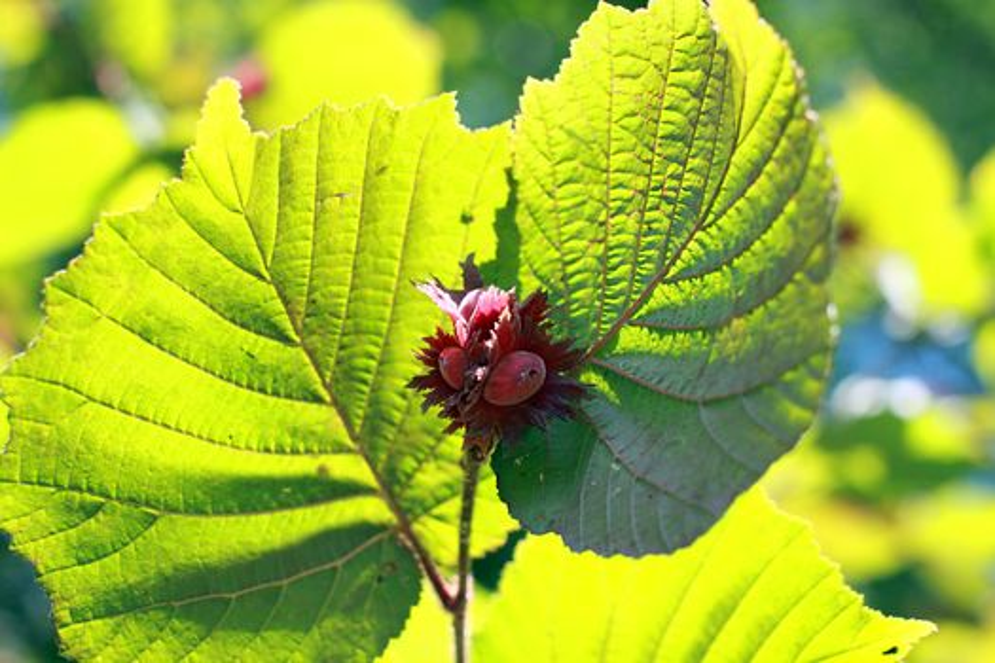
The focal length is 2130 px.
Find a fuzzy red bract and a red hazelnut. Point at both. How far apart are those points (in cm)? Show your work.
Fuzzy red bract: at (495, 362), depth ~ 44.9 cm
Red hazelnut: at (514, 379), depth ~ 44.9 cm
Offset in the image plane ~ 0.5 cm
Depth offset = 44.9 - 44.9 = 0.0 cm
Total distance = sqrt(offset in the image plane**2 + depth offset**2) = sqrt(0.5**2 + 0.0**2) = 0.5 cm
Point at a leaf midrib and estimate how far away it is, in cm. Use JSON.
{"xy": [317, 372], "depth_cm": 49.9}
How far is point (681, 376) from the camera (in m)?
0.492
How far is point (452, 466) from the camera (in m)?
0.518
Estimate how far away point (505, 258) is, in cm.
48.7
